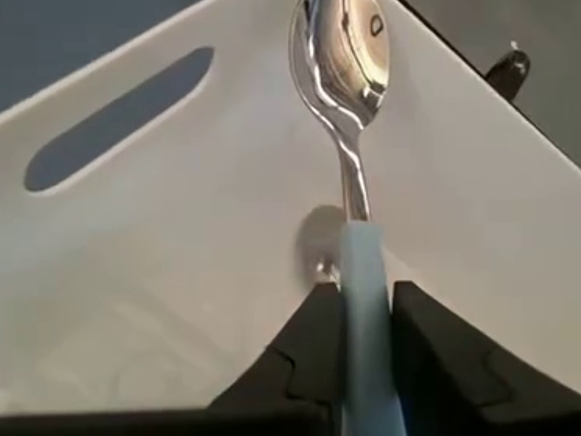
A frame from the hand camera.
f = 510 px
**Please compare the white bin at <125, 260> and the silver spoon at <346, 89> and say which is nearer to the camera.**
the silver spoon

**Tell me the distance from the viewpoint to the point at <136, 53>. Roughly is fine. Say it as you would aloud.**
one hundred eleven millimetres

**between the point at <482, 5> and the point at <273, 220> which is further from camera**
the point at <482, 5>

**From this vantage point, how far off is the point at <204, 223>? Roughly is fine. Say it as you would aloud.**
one hundred seventy-nine millimetres

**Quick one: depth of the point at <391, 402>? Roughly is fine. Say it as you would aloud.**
ninety millimetres

